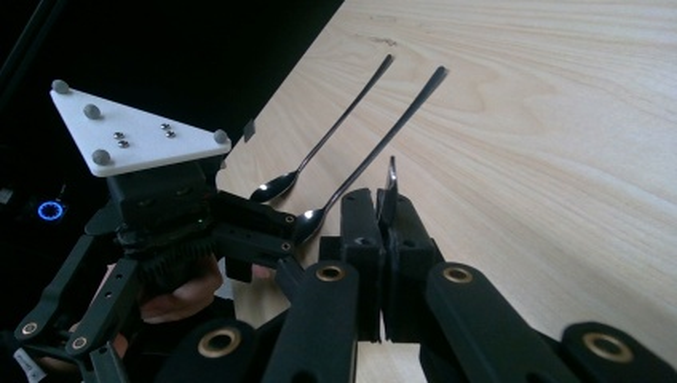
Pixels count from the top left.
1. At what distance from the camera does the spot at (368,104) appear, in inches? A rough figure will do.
Approx. 12 inches
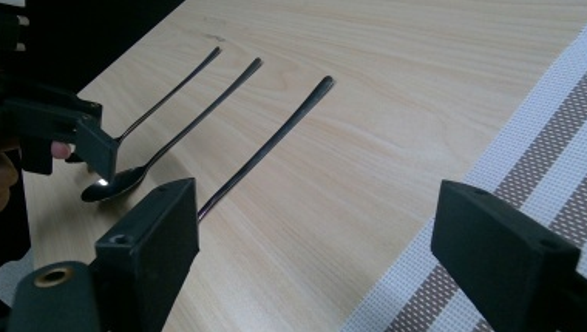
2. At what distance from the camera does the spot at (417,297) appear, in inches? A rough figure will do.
Approx. 5 inches
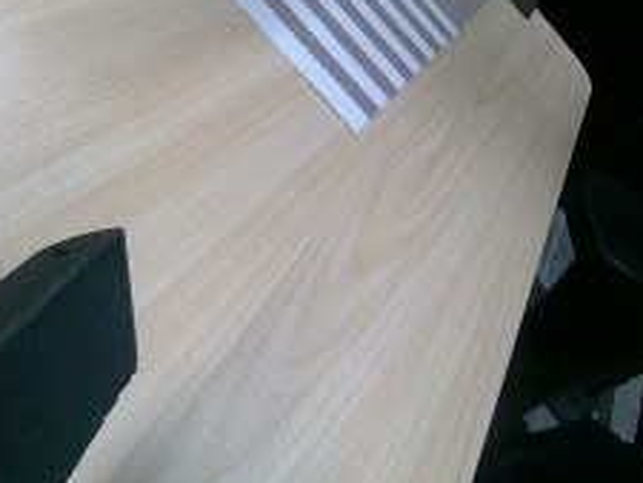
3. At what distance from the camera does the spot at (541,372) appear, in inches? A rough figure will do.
Approx. 19 inches
